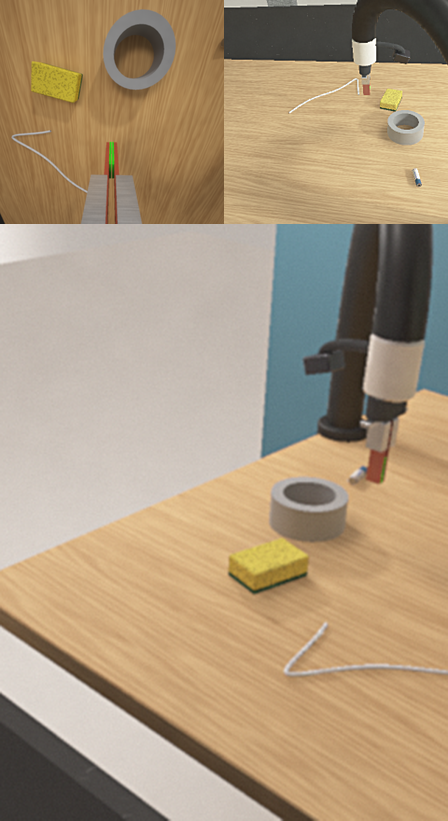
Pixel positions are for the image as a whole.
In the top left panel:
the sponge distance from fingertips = 16 cm
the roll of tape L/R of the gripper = right
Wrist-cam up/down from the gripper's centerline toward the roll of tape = up
